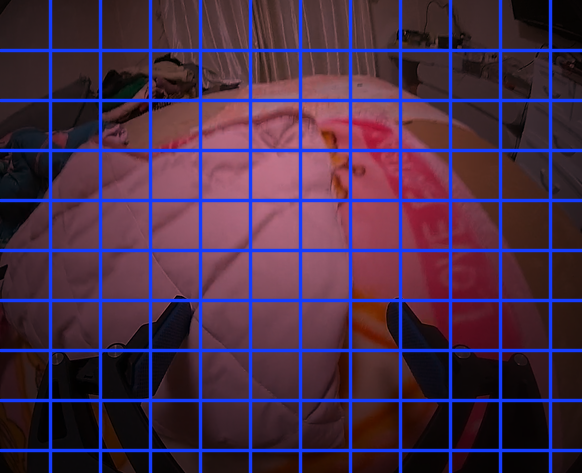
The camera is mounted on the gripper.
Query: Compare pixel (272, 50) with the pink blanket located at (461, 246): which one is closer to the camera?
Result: The pink blanket located at (461, 246).
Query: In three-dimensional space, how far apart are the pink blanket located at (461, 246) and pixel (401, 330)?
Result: Around 17.0 centimeters.
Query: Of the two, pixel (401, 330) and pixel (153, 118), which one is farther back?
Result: Pixel (153, 118).
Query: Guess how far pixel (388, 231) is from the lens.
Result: Around 24.0 centimeters.
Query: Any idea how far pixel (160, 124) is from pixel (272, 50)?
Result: Around 163.4 centimeters.
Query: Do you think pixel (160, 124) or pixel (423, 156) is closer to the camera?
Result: Pixel (423, 156).
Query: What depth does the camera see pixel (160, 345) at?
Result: Around 8.3 centimeters.
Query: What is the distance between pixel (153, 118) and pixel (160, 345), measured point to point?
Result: Around 151.6 centimeters.
